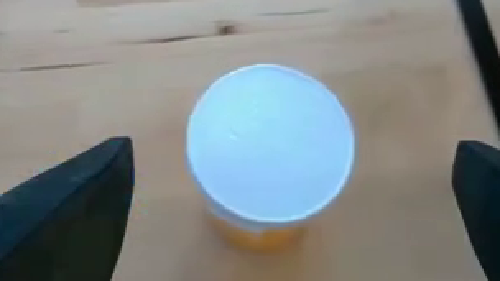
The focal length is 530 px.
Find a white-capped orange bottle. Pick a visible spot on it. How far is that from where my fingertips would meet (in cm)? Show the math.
Where the fingertips would meet: at (306, 167), depth ≈ 11.0 cm
White-capped orange bottle: at (268, 148), depth ≈ 14.9 cm
Ahead = object depth − fingertip depth = 14.9 − 11.0 = 3.9 cm
Right of the fingertips ≈ -0.7 cm
Down from the fingertips ≈ 0.2 cm
Straight-line distance = √(ahead² + right² + down²) = √(3.9² + (-0.7)² + 0.2²) = 4.0 cm
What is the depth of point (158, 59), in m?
0.230
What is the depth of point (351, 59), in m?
0.234
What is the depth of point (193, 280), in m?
0.190
